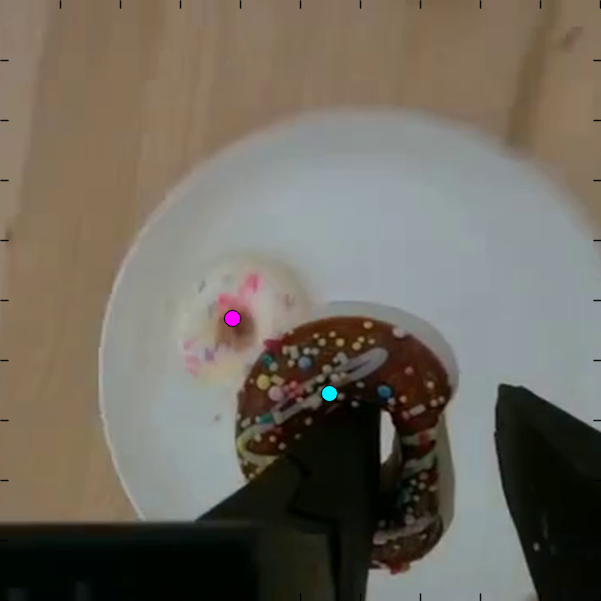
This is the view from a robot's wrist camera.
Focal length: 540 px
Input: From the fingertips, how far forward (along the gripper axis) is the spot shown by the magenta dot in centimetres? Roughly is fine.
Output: 9
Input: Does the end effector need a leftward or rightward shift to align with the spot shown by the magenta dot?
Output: left
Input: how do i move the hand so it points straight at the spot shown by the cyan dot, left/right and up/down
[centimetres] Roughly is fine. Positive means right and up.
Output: (-2, 1)
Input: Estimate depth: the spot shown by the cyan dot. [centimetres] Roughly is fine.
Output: 9
